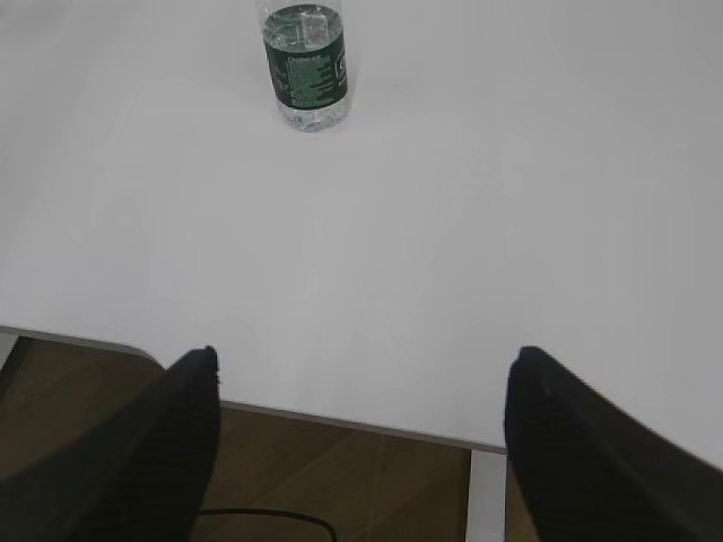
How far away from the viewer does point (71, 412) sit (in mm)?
1192

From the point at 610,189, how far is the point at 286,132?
25.9cm

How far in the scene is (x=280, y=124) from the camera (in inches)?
18.32

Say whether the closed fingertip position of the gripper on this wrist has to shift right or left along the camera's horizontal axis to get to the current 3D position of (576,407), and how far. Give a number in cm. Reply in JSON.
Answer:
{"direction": "right", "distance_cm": 3.5}

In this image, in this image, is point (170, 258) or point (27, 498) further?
point (170, 258)

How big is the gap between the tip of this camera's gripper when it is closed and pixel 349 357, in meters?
0.237

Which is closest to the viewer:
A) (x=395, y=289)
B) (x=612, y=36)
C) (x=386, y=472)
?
(x=395, y=289)

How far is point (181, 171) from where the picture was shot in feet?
1.440

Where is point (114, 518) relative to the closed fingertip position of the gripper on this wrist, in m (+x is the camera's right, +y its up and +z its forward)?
(-0.031, -0.010, -0.048)

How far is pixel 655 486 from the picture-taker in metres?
0.069

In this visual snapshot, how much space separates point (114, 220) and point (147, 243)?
0.035 meters

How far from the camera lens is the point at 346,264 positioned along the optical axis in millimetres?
391

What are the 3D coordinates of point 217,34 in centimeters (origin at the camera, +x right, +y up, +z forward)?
(-13.8, 20.3, 52.4)

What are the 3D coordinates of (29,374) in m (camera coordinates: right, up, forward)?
(-0.740, -0.275, 1.239)

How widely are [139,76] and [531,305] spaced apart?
1.266 feet

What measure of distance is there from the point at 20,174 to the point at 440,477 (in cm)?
93.7

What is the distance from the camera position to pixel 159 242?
0.404 m

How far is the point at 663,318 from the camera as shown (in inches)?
14.36

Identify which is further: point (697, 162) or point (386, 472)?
point (386, 472)

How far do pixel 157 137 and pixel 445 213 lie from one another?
0.244m

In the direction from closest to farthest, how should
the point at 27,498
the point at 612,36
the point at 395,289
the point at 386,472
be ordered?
the point at 27,498
the point at 395,289
the point at 612,36
the point at 386,472

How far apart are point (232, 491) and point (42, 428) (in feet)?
1.435

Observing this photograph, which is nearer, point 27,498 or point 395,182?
point 27,498

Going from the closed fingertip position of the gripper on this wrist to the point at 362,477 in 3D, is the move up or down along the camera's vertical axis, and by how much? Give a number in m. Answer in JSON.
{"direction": "down", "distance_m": 0.425}

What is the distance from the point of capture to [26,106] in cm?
47.7

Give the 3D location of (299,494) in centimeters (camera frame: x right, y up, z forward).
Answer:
(-12.6, -47.7, 109.3)

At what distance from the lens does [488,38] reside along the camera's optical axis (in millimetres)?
516
